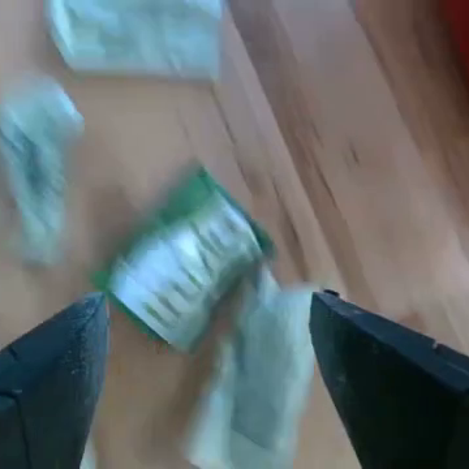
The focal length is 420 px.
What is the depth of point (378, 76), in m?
0.147
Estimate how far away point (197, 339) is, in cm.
13.0
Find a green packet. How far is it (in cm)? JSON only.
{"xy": [181, 275], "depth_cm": 12.6}
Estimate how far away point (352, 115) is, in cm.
14.5
